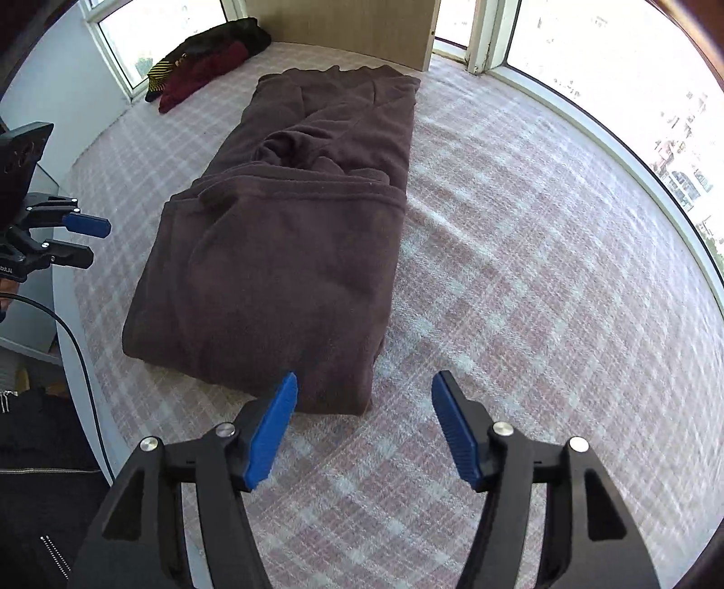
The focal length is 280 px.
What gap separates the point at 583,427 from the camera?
15.2cm

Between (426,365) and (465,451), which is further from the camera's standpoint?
(426,365)

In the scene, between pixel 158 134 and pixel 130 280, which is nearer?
pixel 130 280

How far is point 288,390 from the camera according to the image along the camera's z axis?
11.9 centimetres

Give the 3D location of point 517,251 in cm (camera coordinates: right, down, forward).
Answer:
(13.5, -4.5, 20.9)

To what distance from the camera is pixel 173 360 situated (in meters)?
0.175

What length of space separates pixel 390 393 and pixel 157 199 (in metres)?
0.365

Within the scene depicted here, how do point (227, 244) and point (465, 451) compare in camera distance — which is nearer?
point (465, 451)

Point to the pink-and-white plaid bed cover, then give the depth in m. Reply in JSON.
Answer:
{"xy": [520, 281], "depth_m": 0.197}

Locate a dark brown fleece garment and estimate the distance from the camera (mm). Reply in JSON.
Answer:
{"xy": [289, 253], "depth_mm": 175}

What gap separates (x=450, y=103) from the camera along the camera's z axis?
28.4 centimetres

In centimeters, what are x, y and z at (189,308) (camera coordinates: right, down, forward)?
(-12.1, 0.4, 16.9)

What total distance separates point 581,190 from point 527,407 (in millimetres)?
261

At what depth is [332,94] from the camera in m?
0.269

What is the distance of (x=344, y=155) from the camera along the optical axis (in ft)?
0.701

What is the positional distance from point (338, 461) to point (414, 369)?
8.3 centimetres

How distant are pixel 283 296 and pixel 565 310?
21.8cm

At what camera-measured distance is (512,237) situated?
8.41 inches

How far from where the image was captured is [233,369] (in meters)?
0.166
